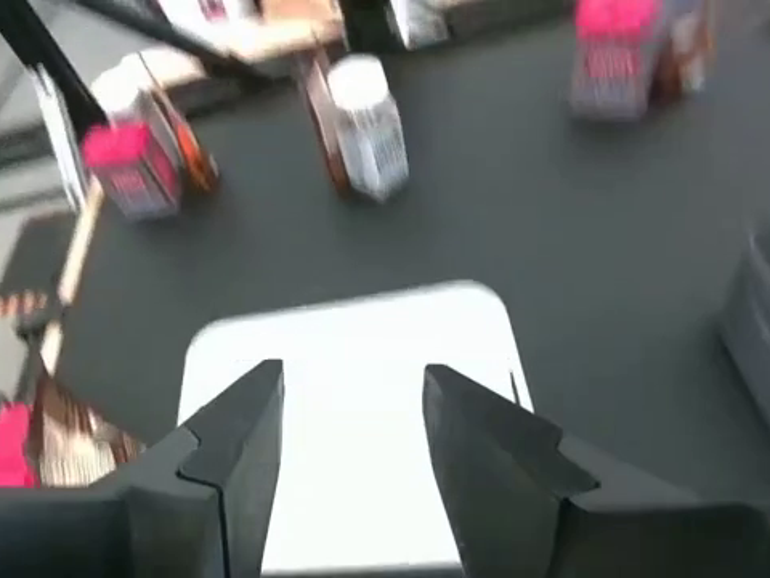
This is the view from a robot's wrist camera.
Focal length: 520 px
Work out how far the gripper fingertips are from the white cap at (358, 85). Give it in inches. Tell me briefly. About 13.8in straight-line.
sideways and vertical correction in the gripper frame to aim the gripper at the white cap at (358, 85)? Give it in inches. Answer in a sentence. It's 1.1in right and 2.5in up in the gripper's frame.
